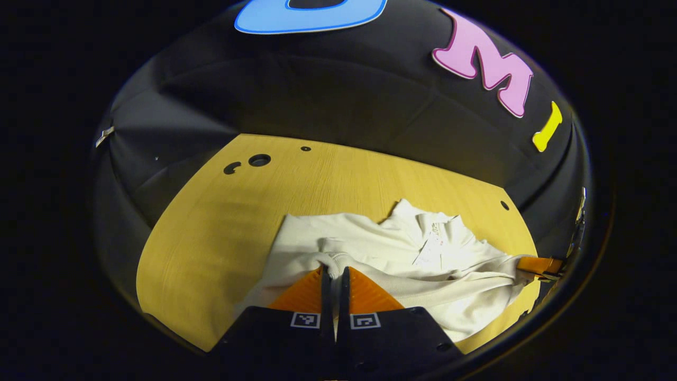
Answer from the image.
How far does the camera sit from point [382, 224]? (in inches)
~10.8 inches
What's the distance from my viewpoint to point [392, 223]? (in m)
~0.277 meters
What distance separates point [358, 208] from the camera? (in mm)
~305 millimeters
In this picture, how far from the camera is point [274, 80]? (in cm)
~27.1 centimeters
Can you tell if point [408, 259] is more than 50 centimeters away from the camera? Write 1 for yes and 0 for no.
0
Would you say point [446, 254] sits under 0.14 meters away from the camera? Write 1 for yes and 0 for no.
0
